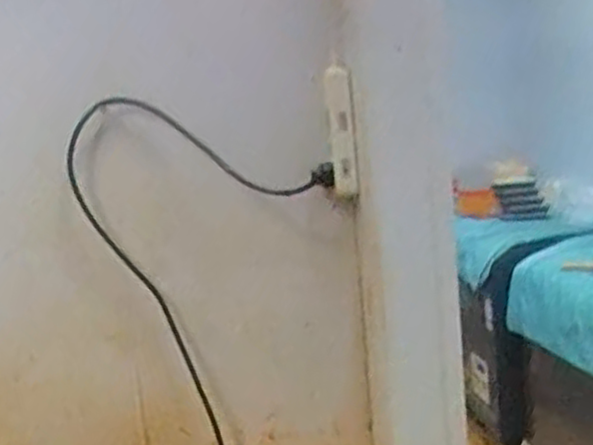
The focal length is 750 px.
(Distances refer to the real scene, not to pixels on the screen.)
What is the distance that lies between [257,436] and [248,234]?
0.941ft

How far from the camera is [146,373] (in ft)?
3.31

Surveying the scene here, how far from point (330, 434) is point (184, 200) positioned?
389 mm

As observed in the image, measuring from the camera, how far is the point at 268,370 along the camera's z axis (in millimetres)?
1054

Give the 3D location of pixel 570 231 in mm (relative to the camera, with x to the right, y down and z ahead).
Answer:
(980, 32, 2663)

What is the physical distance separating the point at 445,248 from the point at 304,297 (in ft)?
0.73

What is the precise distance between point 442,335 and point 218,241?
1.081 feet

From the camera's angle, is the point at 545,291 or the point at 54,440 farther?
the point at 545,291

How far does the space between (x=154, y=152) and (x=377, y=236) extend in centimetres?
30.9

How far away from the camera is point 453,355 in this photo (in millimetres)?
980

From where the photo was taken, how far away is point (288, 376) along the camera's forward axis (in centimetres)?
105.4

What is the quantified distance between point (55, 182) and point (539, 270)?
194.5 centimetres

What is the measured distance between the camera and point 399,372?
1.02 meters

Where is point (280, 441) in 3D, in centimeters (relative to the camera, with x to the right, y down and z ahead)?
(-2.3, 31.0, 105.8)

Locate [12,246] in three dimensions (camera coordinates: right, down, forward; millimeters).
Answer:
(-379, 32, 1010)

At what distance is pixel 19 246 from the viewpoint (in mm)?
1008

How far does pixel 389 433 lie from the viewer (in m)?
1.04

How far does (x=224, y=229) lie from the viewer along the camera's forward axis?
1037 millimetres

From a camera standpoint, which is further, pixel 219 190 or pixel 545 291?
pixel 545 291

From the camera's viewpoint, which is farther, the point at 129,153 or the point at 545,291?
the point at 545,291

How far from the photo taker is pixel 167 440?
102.2 centimetres
